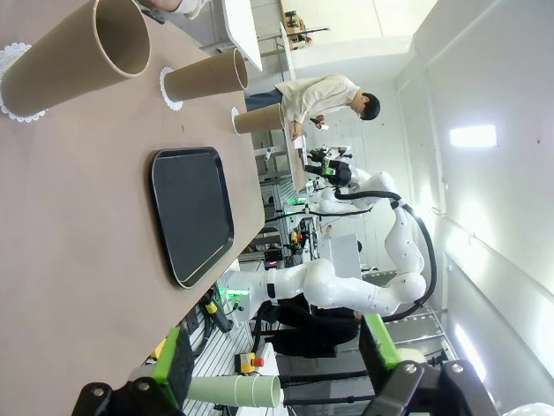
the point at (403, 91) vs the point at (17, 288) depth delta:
4.45 meters.
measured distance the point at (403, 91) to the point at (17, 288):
5.38 meters.
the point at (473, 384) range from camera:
0.07 meters.
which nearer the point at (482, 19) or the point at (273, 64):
The point at (482, 19).
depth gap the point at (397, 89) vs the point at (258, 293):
3.84 meters.
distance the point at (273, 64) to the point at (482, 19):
2.60 meters.
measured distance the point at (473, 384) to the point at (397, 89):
5.64 meters.
